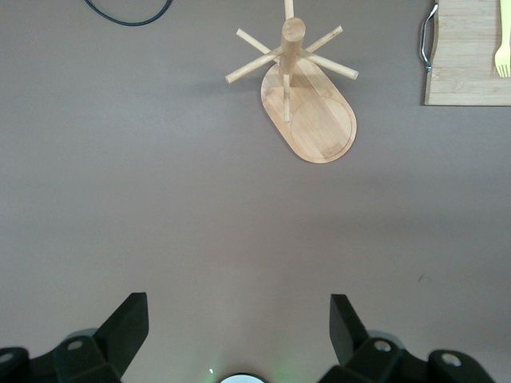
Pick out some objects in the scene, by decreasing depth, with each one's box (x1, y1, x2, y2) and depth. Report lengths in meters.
wooden tray: [261, 60, 357, 164]; 0.606 m
wooden mug tree: [226, 0, 358, 163]; 0.603 m
wooden tray: [425, 0, 511, 105]; 0.557 m

